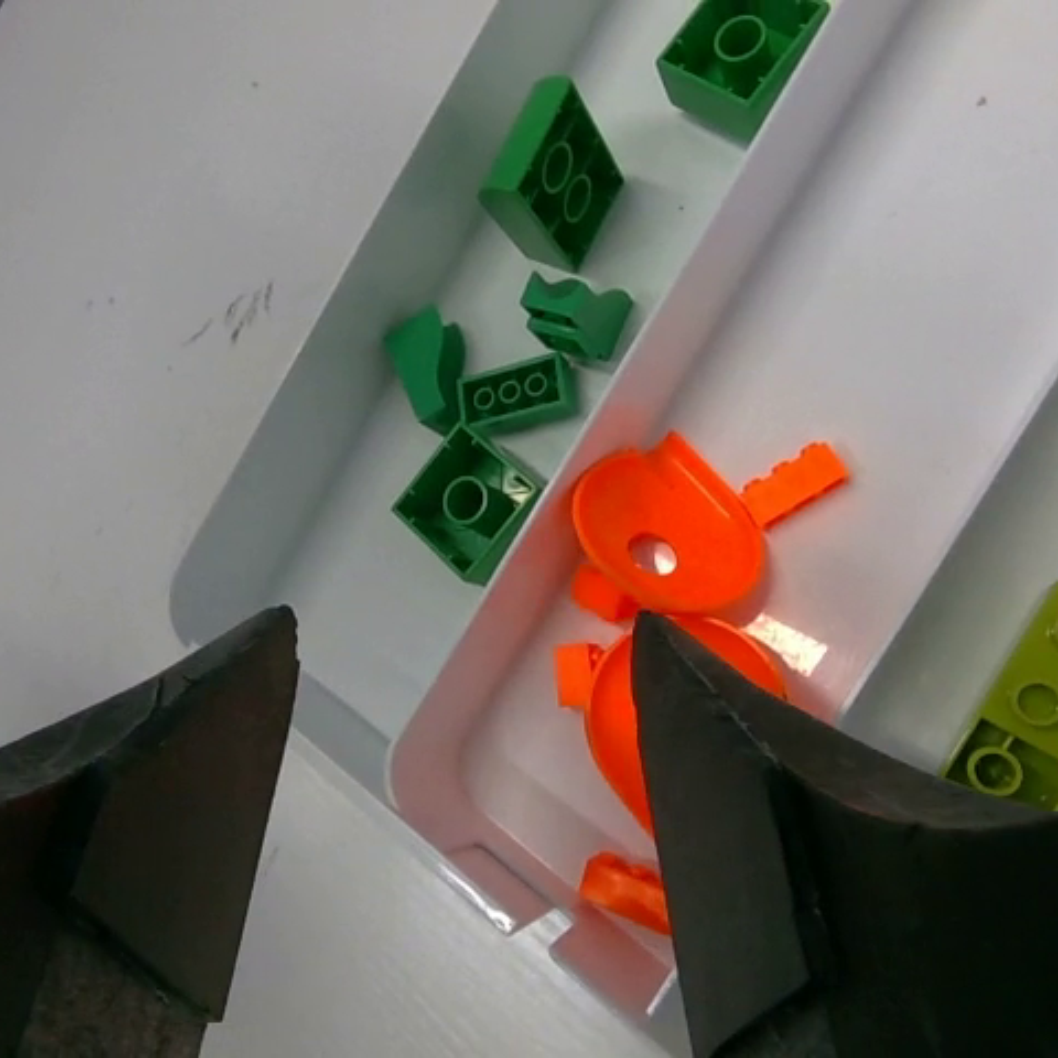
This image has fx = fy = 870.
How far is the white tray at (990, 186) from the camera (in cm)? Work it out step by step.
Physical span ≈ 17.0 cm
Opposite edges: (393, 191), (951, 541)
Span in pixels = √((951 − 393)² + (541 − 191)²) = 659 px
Depth = focal length × physical span ÷ span in pixels = 870 × 17.0 ÷ 659 = 22.4 cm
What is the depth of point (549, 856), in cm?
22.4
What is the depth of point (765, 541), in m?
0.215
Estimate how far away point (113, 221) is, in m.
0.352
